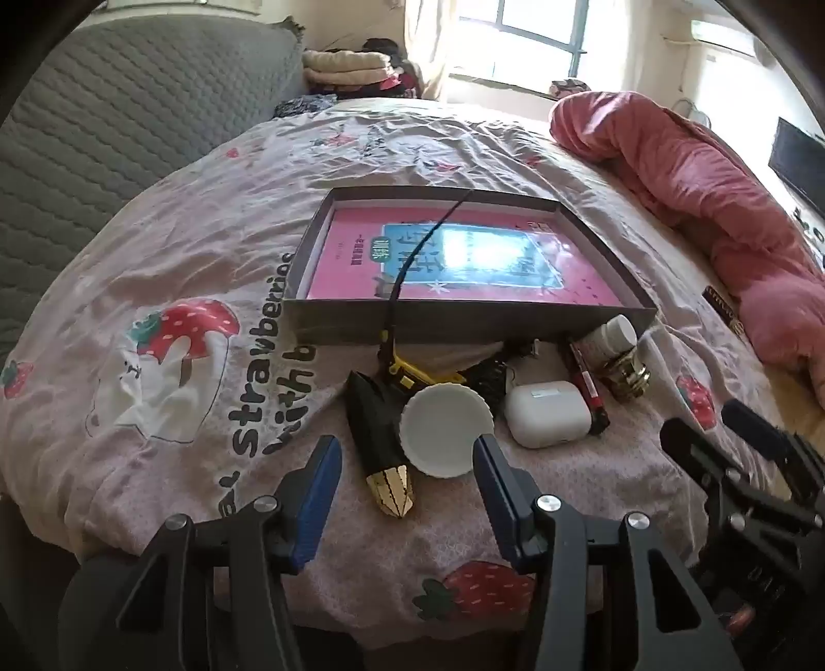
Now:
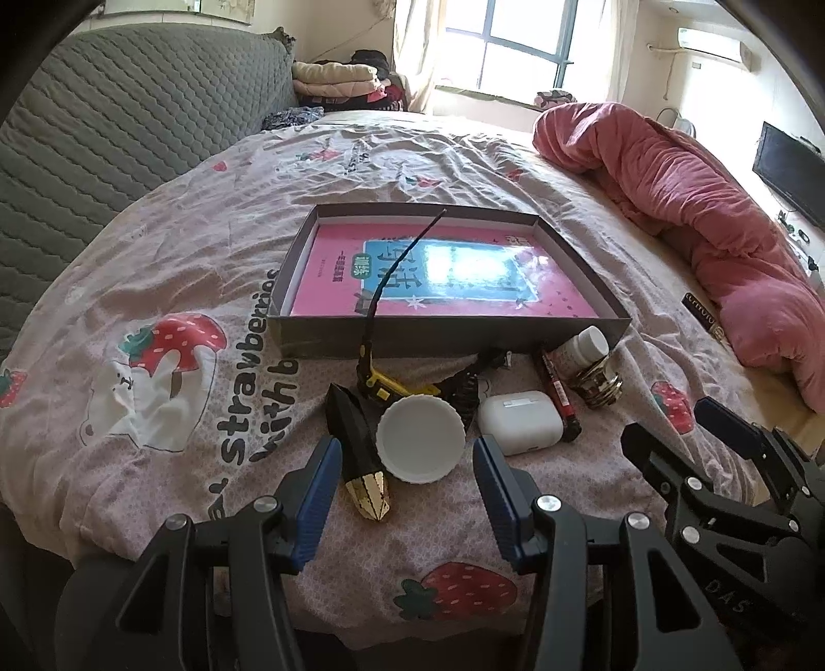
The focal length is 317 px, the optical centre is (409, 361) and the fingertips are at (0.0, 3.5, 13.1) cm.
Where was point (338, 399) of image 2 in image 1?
[359, 387]
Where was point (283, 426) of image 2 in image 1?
[299, 416]
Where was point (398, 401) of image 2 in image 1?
[423, 390]
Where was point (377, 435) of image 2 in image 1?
[401, 426]
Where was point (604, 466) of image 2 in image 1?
[631, 461]
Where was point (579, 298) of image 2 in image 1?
[604, 286]
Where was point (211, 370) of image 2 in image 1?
[222, 357]
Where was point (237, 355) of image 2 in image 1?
[251, 341]
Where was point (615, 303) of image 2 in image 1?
[640, 293]
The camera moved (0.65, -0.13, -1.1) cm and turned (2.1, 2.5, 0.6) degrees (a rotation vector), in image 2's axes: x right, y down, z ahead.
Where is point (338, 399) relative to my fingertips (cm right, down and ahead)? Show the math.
Match in image 1: (359, 387)
Lens distortion: small
Without the rotation = (359, 387) rotated by (-2.1, -2.5, -0.6) degrees = (345, 400)
Parallax in x = 345 - 338 = 7 px, too small to triangulate
Depth: about 18.7 cm
Right of the camera = (x - centre x) * depth / focal length = (338 - 409) * 18.7 / 317 = -4.2 cm
Down from the camera = (y - centre y) * depth / focal length = (399 - 361) * 18.7 / 317 = 2.2 cm
From the fingertips = (right, down, depth) - fingertips = (-4.2, 2.2, 18.7) - (0.0, 3.5, 13.1) = (-4.2, -1.3, 5.6) cm
Would closing now pinch that exact spot? no
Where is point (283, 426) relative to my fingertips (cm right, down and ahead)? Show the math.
Match in image 1: (299, 416)
Lens distortion: small
Without the rotation = (299, 416) rotated by (-2.1, -2.5, -0.6) degrees = (283, 430)
Parallax in y = 430 - 426 = 4 px, too small to triangulate
Depth: about 17.8 cm
Right of the camera: about -7.6 cm
Down from the camera: about 3.9 cm
From the fingertips = (right, down, depth) - fingertips = (-7.6, 3.9, 17.8) - (0.0, 3.5, 13.1) = (-7.6, 0.4, 4.7) cm
Would closing now pinch that exact spot? no
